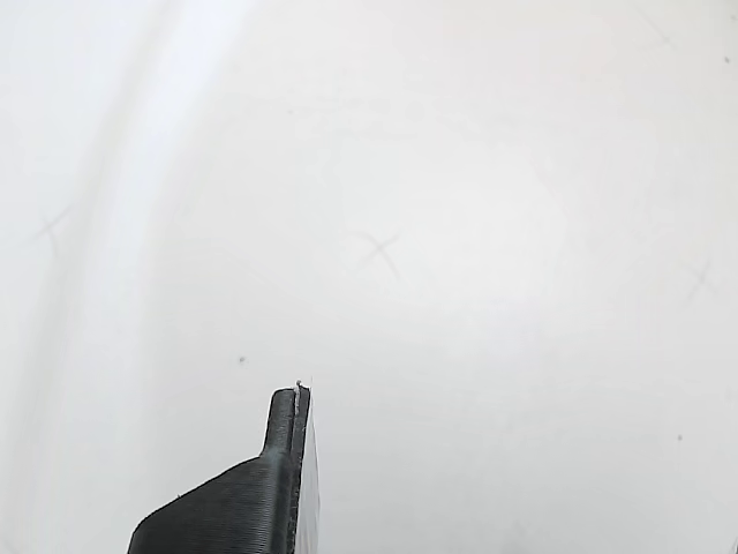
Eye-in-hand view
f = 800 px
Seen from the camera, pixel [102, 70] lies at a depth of 0.268 meters.
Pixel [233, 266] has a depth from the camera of 0.242 meters.
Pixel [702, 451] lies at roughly 0.231 meters from the camera.
